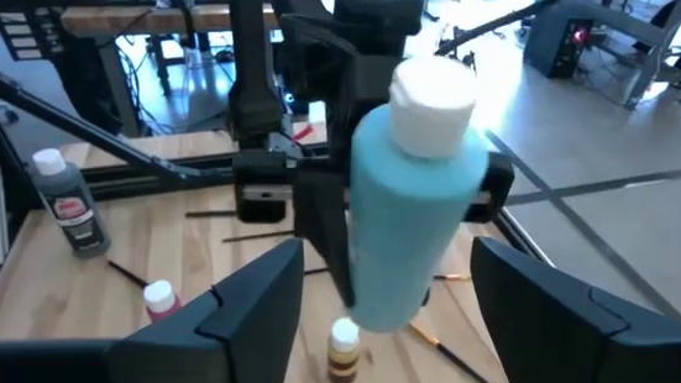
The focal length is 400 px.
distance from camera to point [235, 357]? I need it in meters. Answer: 0.062
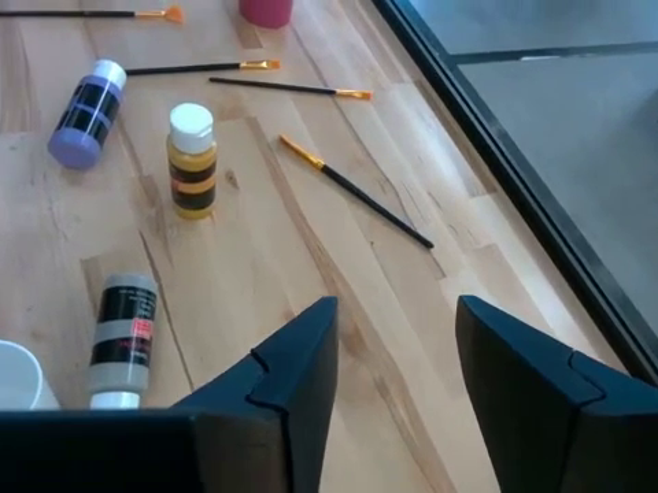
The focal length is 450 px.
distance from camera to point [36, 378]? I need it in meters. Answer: 0.229
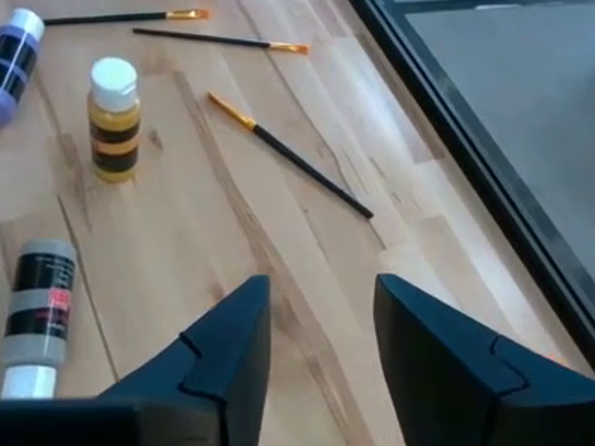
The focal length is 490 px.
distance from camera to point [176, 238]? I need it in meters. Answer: 0.363
